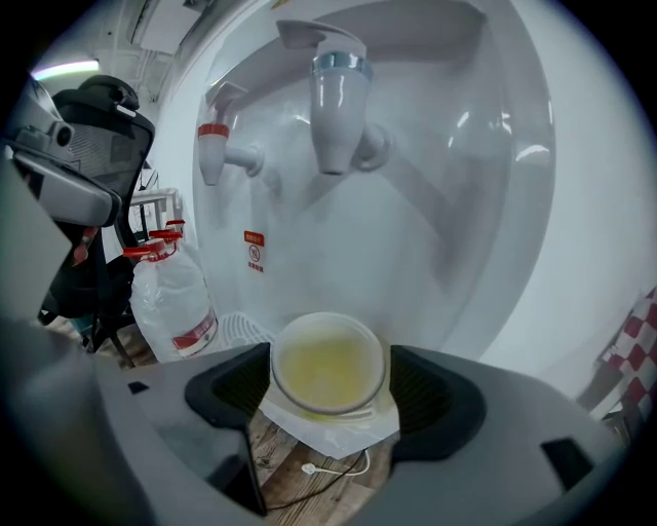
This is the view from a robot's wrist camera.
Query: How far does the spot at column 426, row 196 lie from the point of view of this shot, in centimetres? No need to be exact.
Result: About 7 centimetres.
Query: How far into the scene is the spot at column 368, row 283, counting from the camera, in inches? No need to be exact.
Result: About 4 inches.
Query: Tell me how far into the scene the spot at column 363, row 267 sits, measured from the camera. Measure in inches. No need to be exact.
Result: About 4 inches.
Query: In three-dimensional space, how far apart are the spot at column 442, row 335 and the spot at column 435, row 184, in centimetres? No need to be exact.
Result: About 9 centimetres.
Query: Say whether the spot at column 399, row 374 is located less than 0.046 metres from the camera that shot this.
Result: No.
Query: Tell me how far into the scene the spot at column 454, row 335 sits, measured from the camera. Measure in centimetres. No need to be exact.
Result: About 8 centimetres.
